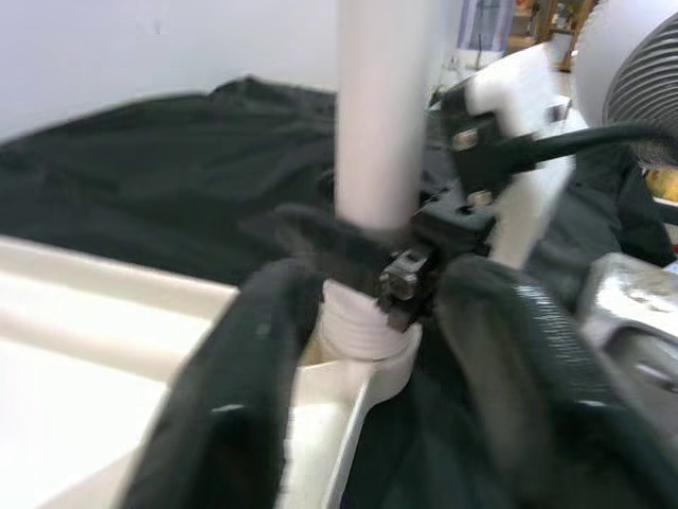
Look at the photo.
Guess how far the surface at column 345, row 286 is from the lens. (in centimetres) Number only.
17.9
From the camera, how far is the surface at column 367, row 134 (centimetres)? Number only.
15.8
How far does the surface at column 10, row 158 lie from the point of view of this shot (centimetres)? Number only.
43.5
The surface at column 622, row 240 and the surface at column 524, row 227: which of them is farther from the lens?
surface at column 622, row 240
How far off is the surface at column 186, row 371 from whoever took this picture (centimetres)? Number only.
6.5
what's the real distance the surface at column 345, row 286 to the surface at column 622, row 240
(in centimetres) Number only.
37.0
If I'm looking through this camera, how far away is the surface at column 339, row 242 (centimetres)? Number only.
17.1
